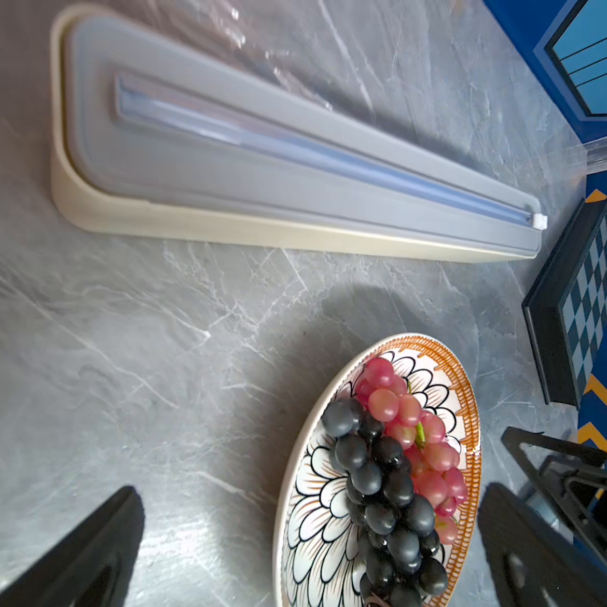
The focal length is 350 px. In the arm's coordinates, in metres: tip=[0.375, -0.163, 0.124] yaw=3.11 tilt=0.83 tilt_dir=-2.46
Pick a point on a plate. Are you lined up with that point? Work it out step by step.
Plate: pixel (319, 571)
Spot straight below the gripper: (183, 421)
Error right in the image ≈ 0.082 m
Error up in the image ≈ -0.098 m
Image right, in the arm's axes = (cos(yaw), sin(yaw)) = (cos(3.11), sin(3.11)) = (-1.000, 0.032)
Image up, in the arm's axes = (-sin(yaw), cos(yaw)) = (-0.032, -1.000)
Move = error right · image right + error up · image up = 0.082 · (-1.000, 0.032) + (-0.098) · (-0.032, -1.000) = (-0.079, 0.101) m
Goal = tip + move = (0.375, -0.163) + (-0.079, 0.101) = (0.296, -0.062) m
Distance to move = √((-0.079)² + 0.101²) = 0.128 m
Lined up (within 0.02 m)? 0.128 ≥ 0.02, so no
